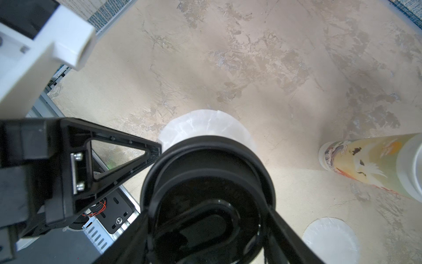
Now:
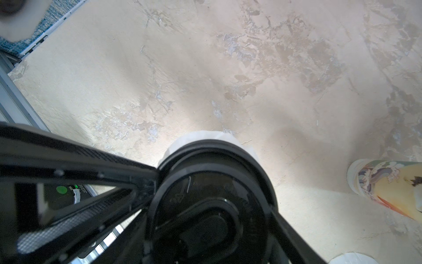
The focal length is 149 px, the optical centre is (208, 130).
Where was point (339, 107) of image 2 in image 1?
[308, 102]
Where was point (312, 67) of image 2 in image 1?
[285, 72]
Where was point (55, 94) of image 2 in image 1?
[84, 106]
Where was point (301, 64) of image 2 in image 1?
[276, 70]
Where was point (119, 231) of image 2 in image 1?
[139, 211]
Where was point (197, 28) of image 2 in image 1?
[193, 48]
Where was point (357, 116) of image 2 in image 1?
[324, 108]
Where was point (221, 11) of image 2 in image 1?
[211, 33]
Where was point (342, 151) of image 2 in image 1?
[313, 137]
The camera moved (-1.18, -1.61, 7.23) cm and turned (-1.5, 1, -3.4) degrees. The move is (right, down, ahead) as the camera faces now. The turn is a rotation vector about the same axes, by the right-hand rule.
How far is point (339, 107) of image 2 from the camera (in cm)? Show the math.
In image 1: (308, 102)
Lens distortion: small
Without the rotation = (308, 102) rotated by (1.5, -1, 3.4) degrees = (306, 104)
Disparity in x = 306 - 339 = -33 px
Pixels from centre = 306 - 208 = 98 px
Depth = (focal length * move right - pixels from centre * move ahead) / disparity = (149 * (-1.18) - 98 * 7.23) / (-33) = (-175.82 - 708.54) / (-33) = -884.36 / (-33) = 26.8 cm
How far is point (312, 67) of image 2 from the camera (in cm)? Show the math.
In image 1: (285, 72)
Lens distortion: small, but non-square pixels can throw off triangulation
Depth by eye ~ 27.9 cm
